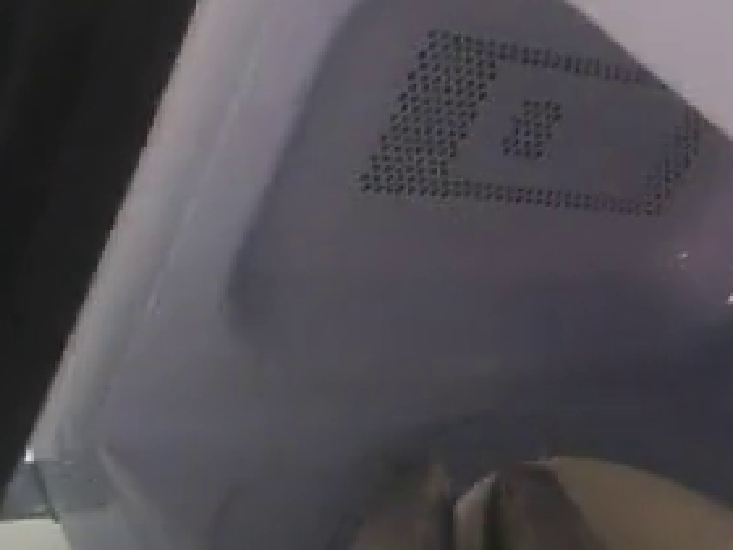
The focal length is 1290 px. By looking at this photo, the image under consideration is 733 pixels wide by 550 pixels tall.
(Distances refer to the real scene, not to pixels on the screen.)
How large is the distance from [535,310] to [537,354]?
0.02 metres

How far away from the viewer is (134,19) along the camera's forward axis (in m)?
0.29

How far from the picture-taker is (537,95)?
0.36 metres

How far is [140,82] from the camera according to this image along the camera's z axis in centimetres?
30.0

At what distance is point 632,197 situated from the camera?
0.42m

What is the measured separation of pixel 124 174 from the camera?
30.6 centimetres

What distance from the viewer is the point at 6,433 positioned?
1.090 ft

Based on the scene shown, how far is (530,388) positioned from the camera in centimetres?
43.9

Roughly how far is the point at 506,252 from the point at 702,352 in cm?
12.1

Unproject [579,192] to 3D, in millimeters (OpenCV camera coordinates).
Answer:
(67, -26, 401)

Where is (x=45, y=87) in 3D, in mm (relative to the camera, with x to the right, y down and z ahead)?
(-72, -43, 298)

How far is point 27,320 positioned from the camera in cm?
32.4

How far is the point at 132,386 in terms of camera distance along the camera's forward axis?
1.088 ft

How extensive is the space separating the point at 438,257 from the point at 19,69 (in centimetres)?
13.9

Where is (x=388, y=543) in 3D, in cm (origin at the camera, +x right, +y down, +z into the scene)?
(0.2, 2.0, 9.9)
